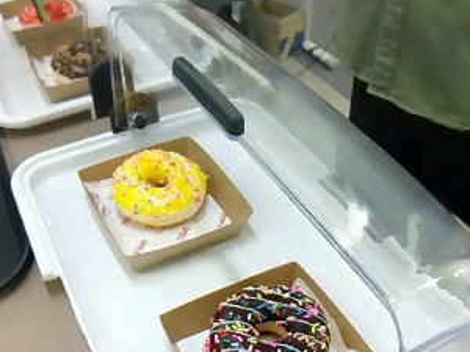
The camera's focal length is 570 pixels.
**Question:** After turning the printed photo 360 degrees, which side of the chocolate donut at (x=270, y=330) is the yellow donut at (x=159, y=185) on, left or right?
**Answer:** left

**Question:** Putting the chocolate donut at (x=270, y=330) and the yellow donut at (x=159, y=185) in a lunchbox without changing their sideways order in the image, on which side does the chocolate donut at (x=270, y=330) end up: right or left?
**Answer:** right

